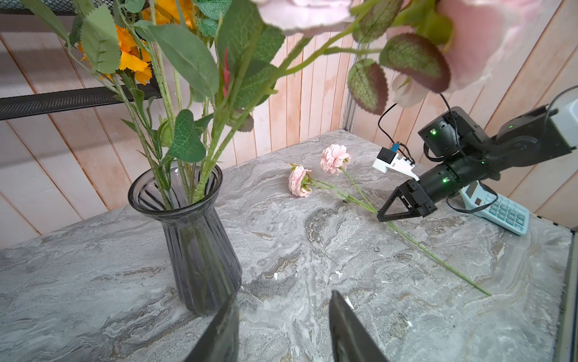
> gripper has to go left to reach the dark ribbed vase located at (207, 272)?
Yes.
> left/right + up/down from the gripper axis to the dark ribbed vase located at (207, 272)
Left 102 mm, down 133 mm.
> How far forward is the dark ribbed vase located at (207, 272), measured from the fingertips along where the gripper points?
Approx. 132 mm.
